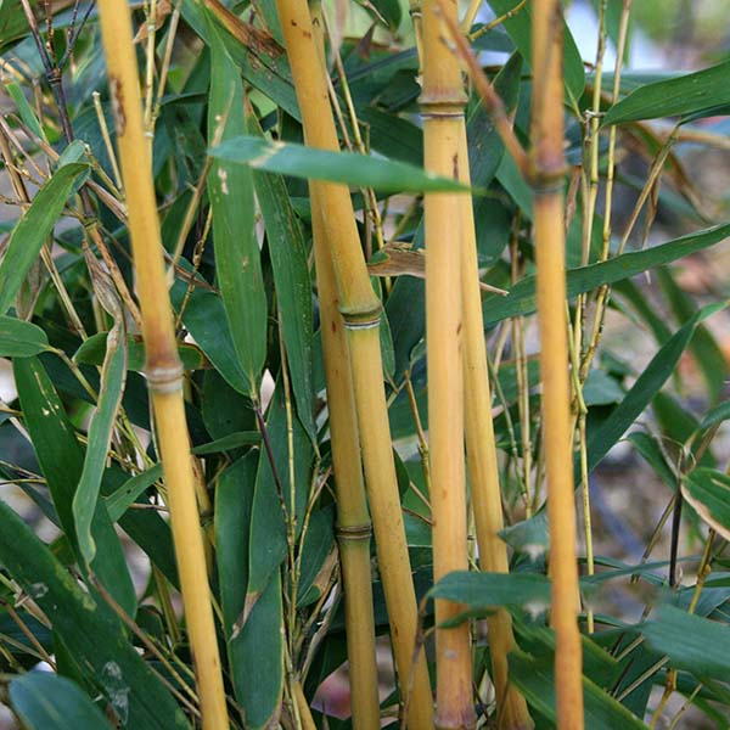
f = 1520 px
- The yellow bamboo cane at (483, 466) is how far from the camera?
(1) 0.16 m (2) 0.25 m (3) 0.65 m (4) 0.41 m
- (3)
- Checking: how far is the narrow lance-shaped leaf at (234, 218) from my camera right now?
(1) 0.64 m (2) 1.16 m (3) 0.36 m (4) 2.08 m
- (1)
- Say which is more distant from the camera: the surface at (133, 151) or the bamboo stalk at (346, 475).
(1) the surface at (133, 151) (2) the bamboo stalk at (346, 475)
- (2)
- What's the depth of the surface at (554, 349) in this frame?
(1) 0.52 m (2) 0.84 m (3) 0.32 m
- (1)
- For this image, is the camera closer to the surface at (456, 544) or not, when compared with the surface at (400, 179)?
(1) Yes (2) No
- (2)
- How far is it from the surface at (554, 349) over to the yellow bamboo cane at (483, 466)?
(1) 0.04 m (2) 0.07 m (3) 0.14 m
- (3)
